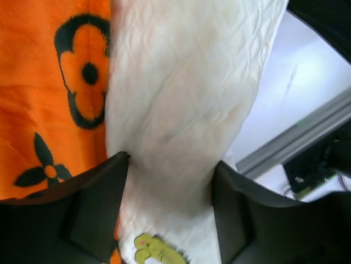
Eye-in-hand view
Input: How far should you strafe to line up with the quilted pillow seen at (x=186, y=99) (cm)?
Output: 1.4 cm right
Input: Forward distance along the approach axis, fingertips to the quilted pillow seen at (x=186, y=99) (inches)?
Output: ~0.9 in
